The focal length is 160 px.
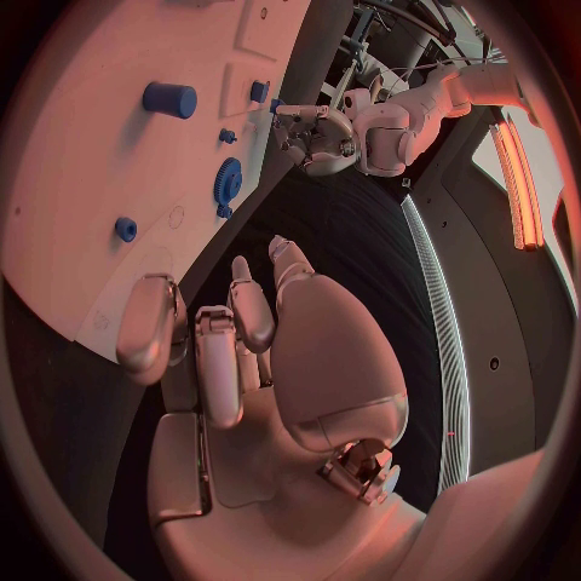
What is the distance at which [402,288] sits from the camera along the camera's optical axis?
3.641 feet

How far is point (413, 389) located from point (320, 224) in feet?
3.445

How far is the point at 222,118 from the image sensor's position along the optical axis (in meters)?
0.139

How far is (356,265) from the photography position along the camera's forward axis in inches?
39.89

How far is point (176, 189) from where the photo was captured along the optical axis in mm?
123

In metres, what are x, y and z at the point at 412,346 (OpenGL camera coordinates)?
(0.846, -0.303, -0.874)

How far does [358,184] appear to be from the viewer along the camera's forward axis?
1.790m

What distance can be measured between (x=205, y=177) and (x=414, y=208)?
2.883 meters

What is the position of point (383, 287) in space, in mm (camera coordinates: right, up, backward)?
(677, 17, -1018)

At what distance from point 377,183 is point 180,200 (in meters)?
2.831

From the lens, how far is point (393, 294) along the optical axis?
103.1cm

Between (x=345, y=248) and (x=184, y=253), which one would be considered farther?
(x=345, y=248)

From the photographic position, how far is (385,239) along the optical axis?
53.70 inches

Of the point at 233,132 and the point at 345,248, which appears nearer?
the point at 233,132

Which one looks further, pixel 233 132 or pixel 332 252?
pixel 332 252

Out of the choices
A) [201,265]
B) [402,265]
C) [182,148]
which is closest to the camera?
[182,148]

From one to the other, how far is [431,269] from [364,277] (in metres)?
1.125

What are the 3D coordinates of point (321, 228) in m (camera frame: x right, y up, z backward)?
(0.241, 0.341, -1.065)

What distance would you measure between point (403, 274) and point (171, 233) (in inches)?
62.25

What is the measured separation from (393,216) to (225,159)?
2.291 meters

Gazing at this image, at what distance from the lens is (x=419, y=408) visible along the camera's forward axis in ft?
2.217

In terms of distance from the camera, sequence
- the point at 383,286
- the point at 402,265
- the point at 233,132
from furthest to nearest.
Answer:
1. the point at 402,265
2. the point at 383,286
3. the point at 233,132

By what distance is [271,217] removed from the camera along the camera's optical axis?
95.1cm
